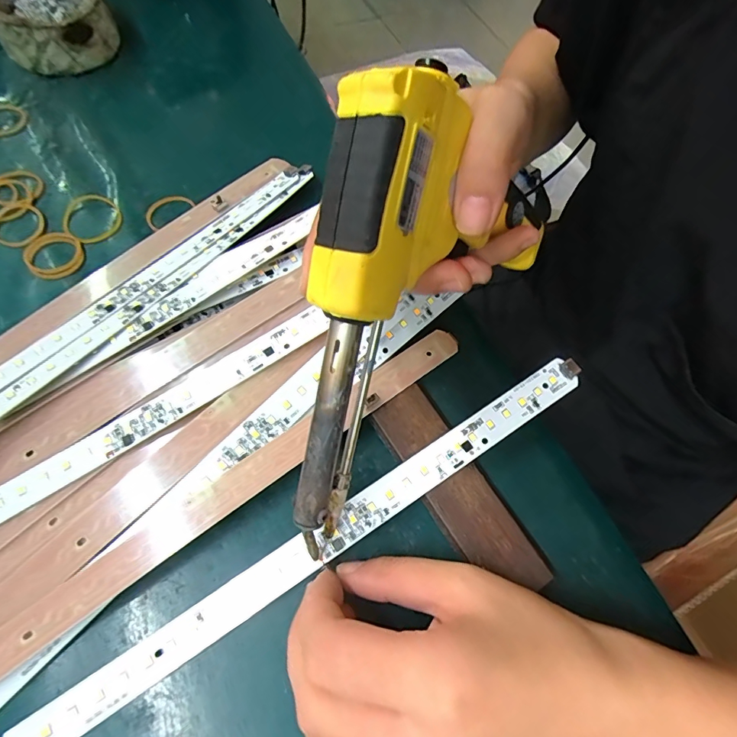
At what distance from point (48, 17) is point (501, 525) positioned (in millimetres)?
504

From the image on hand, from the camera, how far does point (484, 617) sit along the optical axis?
15.8cm

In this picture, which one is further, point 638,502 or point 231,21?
point 231,21

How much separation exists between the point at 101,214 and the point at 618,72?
33.2cm

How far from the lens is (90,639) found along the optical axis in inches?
7.76

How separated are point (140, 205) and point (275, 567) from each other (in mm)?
249

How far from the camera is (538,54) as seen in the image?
0.980ft

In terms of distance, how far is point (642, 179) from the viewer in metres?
0.22

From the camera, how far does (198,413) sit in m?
0.21

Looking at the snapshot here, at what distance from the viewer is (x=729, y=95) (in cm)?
17.1

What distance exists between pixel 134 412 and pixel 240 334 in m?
0.06

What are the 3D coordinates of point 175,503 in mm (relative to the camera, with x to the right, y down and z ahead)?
(-86, 61, 205)

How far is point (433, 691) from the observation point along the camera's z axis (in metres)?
0.13

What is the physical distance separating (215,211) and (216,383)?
0.419 ft

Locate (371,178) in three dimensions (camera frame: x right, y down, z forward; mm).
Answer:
(1, -60, 137)

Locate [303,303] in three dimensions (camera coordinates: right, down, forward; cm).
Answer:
(-3.5, -3.5, 23.9)

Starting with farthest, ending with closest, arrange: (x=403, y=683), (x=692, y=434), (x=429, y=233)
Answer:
(x=692, y=434) → (x=429, y=233) → (x=403, y=683)

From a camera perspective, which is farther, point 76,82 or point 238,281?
point 76,82

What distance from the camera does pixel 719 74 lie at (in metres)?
0.17

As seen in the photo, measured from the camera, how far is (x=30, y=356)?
0.777ft

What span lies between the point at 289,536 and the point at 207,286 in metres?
0.14

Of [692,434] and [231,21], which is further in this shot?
[231,21]

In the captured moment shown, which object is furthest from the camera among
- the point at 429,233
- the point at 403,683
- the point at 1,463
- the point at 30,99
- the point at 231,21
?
the point at 231,21
